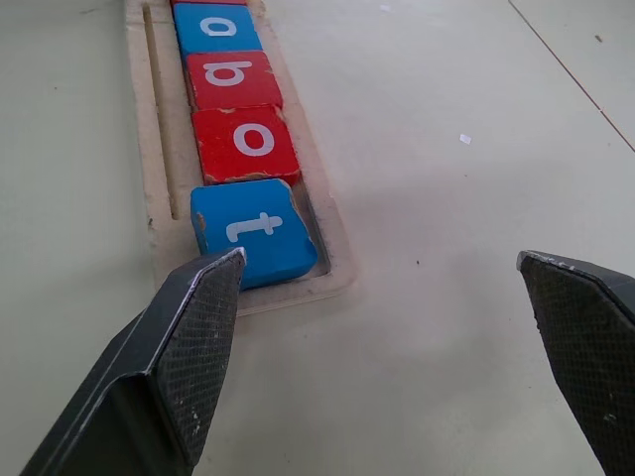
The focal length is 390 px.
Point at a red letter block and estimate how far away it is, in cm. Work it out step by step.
Location: (245, 144)
Endpoints: (199, 151), (292, 144)
Size in pixels = √((292 - 199)² + (151 - 144)²) = 93 px
Real size ≈ 3.1 cm
Depth = focal length · real size / size in pixels = 390 · 3.1 / 93 = 13.0 cm
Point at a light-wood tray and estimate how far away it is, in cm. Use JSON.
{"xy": [164, 123], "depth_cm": 13.2}
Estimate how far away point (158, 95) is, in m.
0.137
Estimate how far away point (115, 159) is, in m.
0.124
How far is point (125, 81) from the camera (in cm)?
13.9
